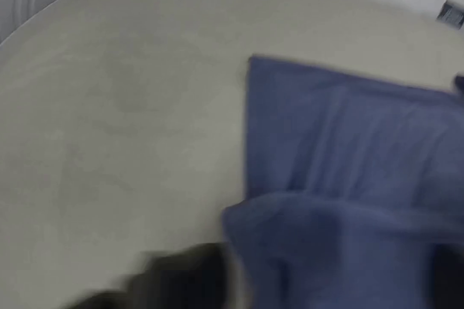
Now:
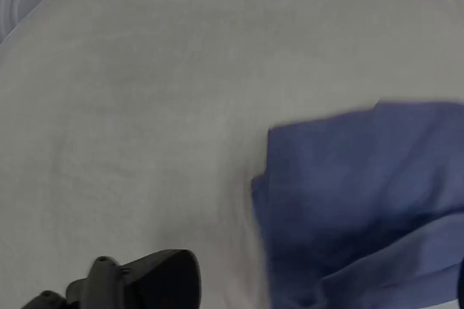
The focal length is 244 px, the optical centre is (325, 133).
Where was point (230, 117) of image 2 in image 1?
[217, 156]
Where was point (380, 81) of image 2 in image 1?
hidden
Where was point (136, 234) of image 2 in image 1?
[131, 238]
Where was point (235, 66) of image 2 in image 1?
[227, 111]
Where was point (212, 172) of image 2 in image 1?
[198, 198]
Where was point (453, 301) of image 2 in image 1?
out of view
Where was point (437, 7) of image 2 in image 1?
[416, 68]
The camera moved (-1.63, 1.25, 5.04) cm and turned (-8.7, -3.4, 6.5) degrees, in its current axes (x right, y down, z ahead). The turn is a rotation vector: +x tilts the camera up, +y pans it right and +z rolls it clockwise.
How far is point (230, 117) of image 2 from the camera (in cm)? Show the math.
Same point in image 1: (217, 156)
Lens distortion: too large to triangulate
Depth by eye ~ 20.3 cm
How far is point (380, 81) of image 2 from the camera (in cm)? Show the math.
Same point in image 1: hidden, so can't triangulate
Depth by eye ~ 26.0 cm
